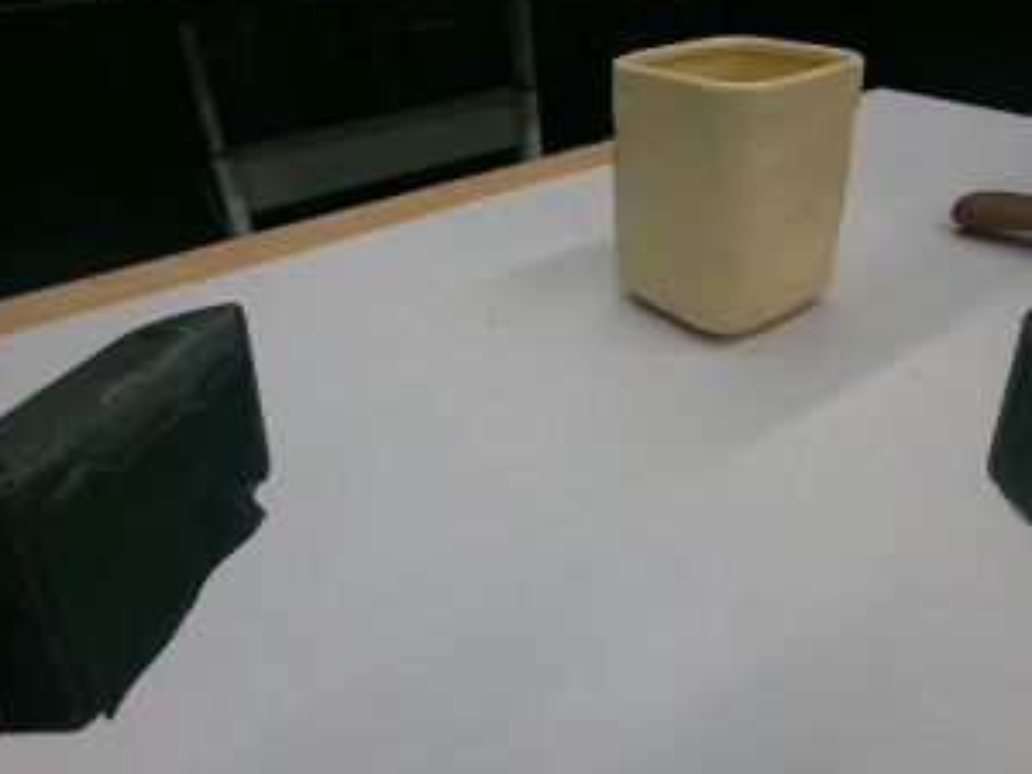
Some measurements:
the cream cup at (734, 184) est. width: 9.9 centimeters
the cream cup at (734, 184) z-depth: 28.6 centimeters
